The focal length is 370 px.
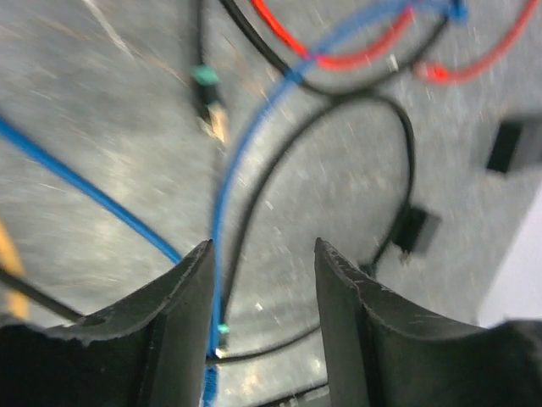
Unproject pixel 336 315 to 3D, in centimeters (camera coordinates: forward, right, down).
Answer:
(10.2, 1.8, 3.1)

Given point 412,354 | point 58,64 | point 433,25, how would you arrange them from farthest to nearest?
1. point 433,25
2. point 58,64
3. point 412,354

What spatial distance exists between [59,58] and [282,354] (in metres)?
0.32

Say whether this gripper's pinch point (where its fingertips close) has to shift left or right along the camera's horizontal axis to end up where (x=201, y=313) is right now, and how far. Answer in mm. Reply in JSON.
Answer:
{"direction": "left", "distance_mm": 19}

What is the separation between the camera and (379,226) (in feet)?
1.25

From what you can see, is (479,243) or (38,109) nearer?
(38,109)

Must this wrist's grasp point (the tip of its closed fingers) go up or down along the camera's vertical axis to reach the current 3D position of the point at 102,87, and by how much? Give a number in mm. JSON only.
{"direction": "up", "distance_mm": 77}

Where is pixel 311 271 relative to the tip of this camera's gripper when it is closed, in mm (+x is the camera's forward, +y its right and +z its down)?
(194, 40, 45)

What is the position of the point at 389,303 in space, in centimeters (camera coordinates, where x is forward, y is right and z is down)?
(8.5, 2.7, 2.3)

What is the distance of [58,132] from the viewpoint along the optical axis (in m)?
0.18

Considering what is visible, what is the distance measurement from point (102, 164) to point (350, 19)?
0.630ft

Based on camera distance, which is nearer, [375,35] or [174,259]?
[174,259]

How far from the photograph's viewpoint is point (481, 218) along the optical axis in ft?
1.74

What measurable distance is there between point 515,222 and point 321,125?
52.3cm

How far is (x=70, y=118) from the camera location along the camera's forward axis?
181 mm

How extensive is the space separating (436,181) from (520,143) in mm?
131

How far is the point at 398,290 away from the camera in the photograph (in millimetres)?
462

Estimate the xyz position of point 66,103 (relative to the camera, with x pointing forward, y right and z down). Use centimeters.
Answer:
(17.8, -10.0, -4.9)

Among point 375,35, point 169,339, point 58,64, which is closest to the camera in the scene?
point 169,339

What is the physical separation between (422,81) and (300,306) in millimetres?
237

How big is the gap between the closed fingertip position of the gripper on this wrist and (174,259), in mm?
115

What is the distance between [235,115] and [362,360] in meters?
0.19

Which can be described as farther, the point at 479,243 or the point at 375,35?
the point at 479,243

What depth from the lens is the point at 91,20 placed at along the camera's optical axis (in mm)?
171

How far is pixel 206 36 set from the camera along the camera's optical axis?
204mm

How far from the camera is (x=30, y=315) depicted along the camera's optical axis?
206 mm

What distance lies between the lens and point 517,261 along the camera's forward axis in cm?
67.9
